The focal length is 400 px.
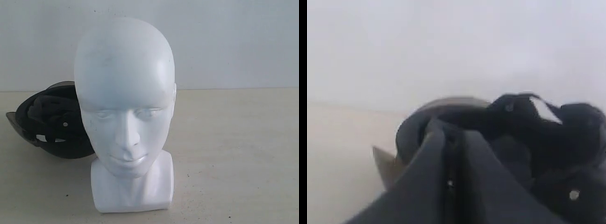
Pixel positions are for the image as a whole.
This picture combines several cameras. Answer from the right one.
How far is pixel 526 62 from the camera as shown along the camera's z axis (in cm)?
74.5

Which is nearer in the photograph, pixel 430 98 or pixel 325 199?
pixel 325 199

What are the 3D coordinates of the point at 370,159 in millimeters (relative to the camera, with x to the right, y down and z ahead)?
(-132, 72, 638)

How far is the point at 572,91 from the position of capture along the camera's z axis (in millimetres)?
773

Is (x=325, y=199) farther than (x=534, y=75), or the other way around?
(x=534, y=75)

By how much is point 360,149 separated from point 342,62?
177mm

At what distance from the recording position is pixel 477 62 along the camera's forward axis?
743 millimetres

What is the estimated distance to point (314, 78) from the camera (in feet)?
2.461

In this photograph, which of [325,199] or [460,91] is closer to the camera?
[325,199]

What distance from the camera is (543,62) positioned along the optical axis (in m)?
0.744

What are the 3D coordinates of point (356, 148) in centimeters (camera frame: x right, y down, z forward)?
(-15.9, 5.6, 66.0)

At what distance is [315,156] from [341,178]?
63 mm

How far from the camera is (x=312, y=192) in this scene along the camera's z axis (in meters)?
0.554

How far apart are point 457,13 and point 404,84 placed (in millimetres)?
167

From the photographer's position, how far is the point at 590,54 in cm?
73.8

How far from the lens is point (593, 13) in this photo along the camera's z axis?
70.2 centimetres

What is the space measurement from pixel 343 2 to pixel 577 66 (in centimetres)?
43.7
